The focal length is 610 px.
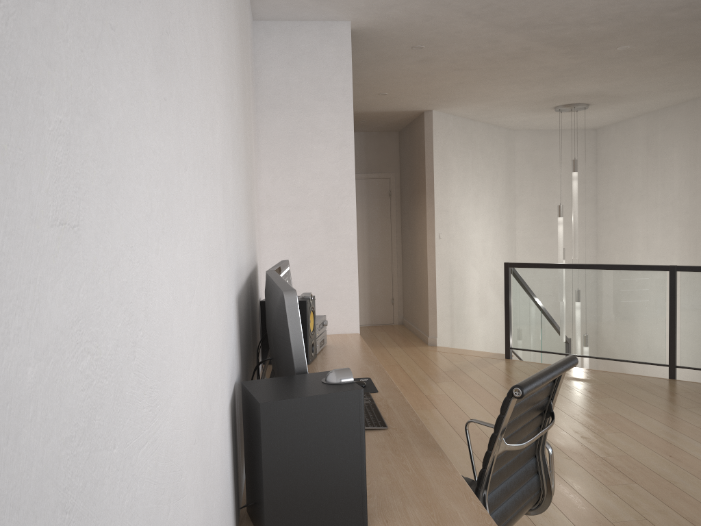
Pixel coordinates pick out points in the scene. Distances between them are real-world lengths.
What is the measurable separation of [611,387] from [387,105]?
3.57 meters

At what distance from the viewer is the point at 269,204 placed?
3.77 metres

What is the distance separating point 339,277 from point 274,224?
0.52 m

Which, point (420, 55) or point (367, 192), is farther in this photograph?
point (367, 192)

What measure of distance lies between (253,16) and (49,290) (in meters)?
3.64

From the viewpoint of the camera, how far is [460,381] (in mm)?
5486

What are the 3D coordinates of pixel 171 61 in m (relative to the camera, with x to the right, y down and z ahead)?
(-0.22, -0.25, 0.74)

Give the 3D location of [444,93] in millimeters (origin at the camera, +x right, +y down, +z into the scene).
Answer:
(927, -1669, 5980)

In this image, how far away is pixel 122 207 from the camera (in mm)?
487

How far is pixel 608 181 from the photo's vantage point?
8.49 metres

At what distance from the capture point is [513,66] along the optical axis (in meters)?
5.01

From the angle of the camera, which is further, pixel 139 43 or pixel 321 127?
pixel 321 127

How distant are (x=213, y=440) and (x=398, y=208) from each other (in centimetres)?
761

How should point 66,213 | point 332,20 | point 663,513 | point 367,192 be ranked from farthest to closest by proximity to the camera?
point 367,192 → point 332,20 → point 663,513 → point 66,213

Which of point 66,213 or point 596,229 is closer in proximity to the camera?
point 66,213

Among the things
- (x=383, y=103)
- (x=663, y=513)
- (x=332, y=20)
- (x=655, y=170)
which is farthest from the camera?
(x=655, y=170)

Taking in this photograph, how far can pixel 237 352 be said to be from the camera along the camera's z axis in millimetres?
1582

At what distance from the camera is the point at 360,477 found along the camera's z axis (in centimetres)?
139

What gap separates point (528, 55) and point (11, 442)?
494 centimetres

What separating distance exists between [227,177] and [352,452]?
72cm

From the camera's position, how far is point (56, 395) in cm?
33

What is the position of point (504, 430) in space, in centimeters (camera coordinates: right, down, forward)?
(44, 48, 173)

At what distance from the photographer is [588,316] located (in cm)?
577
